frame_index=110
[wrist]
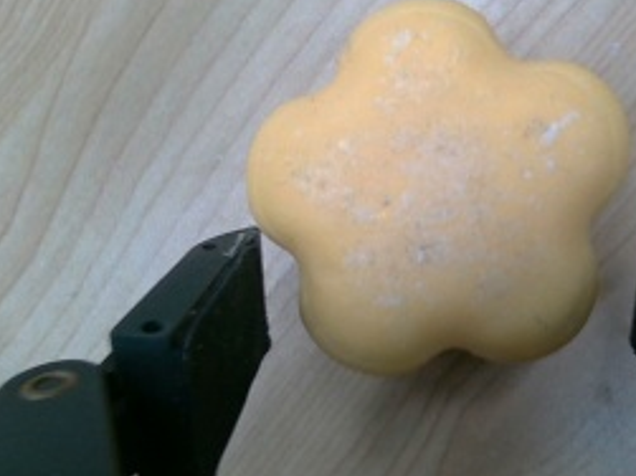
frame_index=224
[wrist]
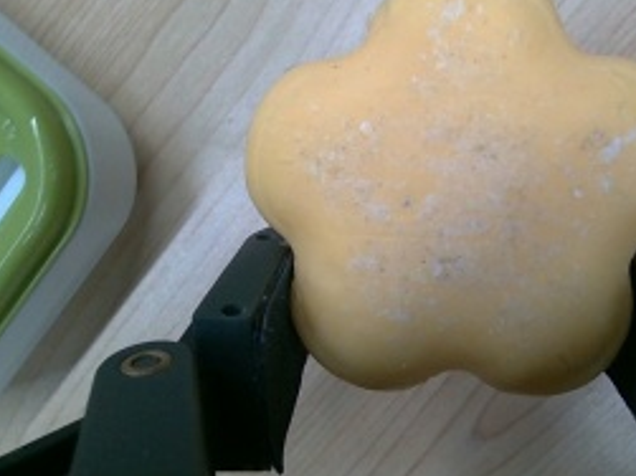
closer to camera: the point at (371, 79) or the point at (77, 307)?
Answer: point at (371, 79)
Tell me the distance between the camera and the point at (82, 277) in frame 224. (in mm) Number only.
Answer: 141
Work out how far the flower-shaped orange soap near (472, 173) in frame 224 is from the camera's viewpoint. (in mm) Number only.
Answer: 71
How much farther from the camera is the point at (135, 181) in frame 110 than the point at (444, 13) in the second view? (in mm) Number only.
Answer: 61
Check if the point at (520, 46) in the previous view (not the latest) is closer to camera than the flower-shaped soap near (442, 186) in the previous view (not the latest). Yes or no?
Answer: no
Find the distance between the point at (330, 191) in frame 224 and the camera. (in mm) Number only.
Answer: 77
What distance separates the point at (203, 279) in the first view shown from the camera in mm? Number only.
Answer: 79
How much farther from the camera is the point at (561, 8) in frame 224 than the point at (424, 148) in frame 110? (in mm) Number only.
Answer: 50
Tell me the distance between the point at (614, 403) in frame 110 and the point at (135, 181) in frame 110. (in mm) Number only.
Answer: 116
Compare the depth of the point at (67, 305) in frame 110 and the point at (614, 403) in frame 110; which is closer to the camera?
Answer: point at (614, 403) in frame 110
